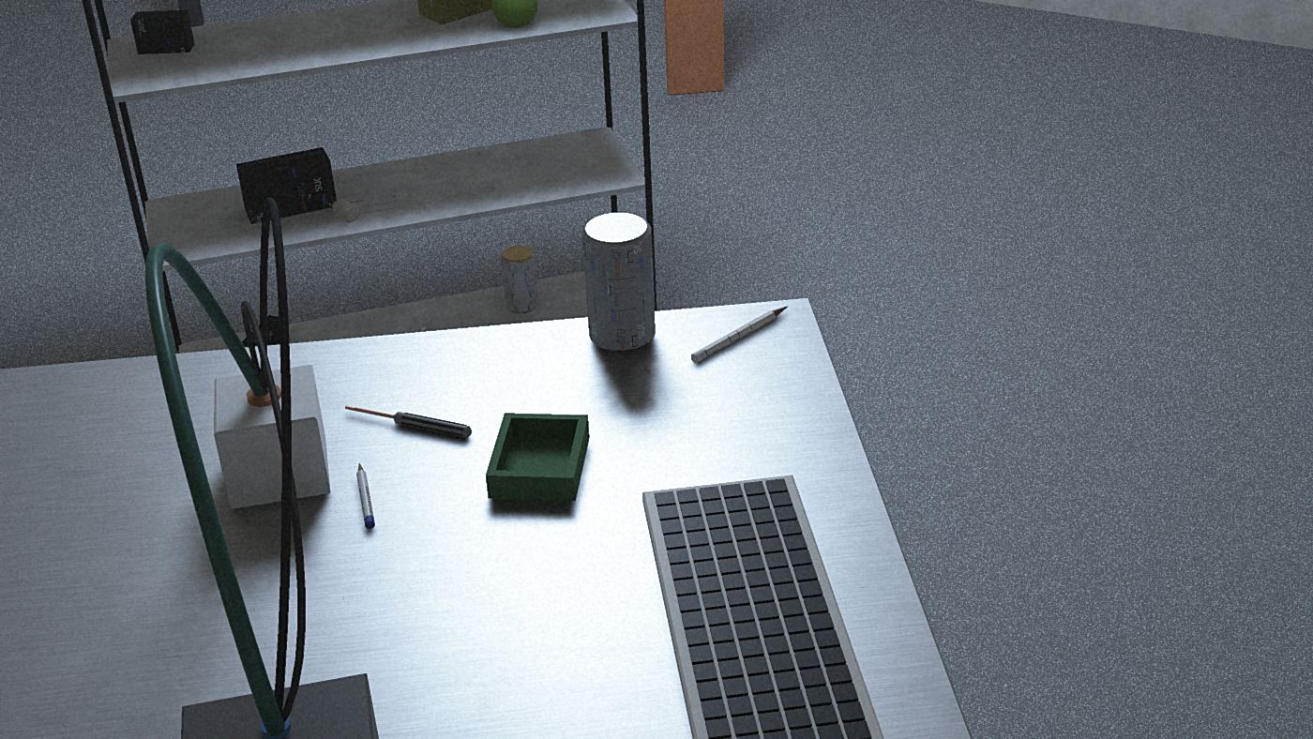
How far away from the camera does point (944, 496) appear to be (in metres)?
2.711

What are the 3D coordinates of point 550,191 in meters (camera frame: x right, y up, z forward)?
(-0.196, 0.327, 2.982)

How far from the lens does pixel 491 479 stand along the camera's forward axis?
1380 mm

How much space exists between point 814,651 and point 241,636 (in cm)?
42.5

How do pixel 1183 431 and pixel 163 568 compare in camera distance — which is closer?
pixel 163 568

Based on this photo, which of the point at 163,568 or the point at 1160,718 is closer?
the point at 163,568

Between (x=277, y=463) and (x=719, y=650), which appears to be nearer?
(x=719, y=650)

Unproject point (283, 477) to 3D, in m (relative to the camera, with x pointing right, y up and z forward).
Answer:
(-0.231, -0.067, 1.003)

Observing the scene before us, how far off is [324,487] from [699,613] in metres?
0.368

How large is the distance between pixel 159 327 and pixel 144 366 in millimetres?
525

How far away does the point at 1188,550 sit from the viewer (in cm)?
257.4

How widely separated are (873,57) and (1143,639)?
2.248 m

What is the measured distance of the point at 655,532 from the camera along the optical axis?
132.3 centimetres

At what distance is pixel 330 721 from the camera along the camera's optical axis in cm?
105.6

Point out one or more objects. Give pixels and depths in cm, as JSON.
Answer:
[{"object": "pencil", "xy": [735, 335], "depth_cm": 158.2}, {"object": "can", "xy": [619, 281], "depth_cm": 153.1}]

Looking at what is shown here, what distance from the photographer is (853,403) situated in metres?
2.949

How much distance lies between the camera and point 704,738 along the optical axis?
1130 mm

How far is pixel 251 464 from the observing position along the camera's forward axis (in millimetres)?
1370
